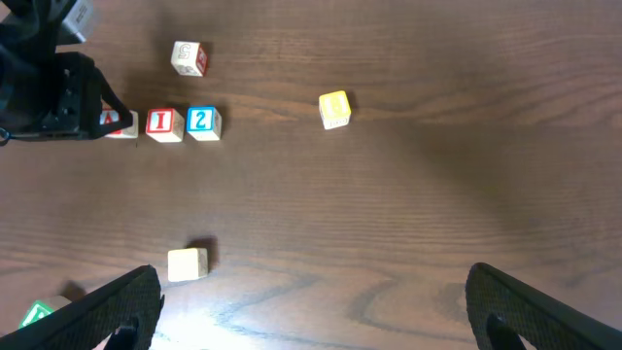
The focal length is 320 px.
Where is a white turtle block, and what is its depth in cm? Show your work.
Position in the image: (165, 121)
Edge pixels: (165, 109), (165, 142)
Apparent size = 142 - 109 = 33 px
Actual size ≈ 3.8 cm
Depth = focal length × actual size / apparent size = 320 × 3.8 / 33 = 36.8 cm
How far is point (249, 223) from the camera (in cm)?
35.4
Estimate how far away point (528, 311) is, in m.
0.067
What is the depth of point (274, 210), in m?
0.356
